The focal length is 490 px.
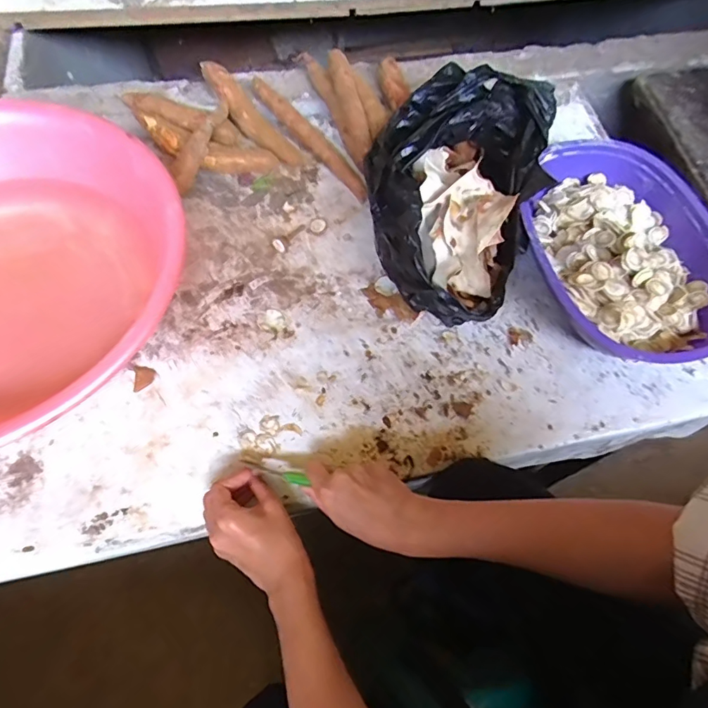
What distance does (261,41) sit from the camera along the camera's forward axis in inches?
56.21

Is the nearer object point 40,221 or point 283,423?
point 283,423

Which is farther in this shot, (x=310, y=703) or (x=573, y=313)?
(x=573, y=313)

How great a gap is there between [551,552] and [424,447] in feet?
0.621

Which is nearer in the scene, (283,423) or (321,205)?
(283,423)

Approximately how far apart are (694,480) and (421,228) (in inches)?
38.29

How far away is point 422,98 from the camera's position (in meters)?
0.629

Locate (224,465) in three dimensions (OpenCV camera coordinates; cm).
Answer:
(-13.3, 11.5, 50.0)

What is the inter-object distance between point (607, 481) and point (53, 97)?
1.289 meters

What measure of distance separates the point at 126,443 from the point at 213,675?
71.3 cm

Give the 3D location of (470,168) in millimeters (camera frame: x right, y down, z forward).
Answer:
(141, -224, 594)

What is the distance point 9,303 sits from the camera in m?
0.573

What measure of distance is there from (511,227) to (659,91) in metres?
0.408

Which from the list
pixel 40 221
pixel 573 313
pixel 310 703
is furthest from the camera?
pixel 40 221

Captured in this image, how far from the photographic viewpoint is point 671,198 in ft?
1.964

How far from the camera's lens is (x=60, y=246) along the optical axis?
59.6 cm

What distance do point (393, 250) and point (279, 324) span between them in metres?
0.158

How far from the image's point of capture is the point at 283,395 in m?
0.532

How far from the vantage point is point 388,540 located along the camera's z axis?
1.347 feet

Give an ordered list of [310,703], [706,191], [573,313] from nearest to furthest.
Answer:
[310,703] → [573,313] → [706,191]

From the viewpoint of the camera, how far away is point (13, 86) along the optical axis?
2.333 feet

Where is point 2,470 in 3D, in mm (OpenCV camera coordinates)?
(-360, 119, 494)

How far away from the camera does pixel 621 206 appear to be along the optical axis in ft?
1.984
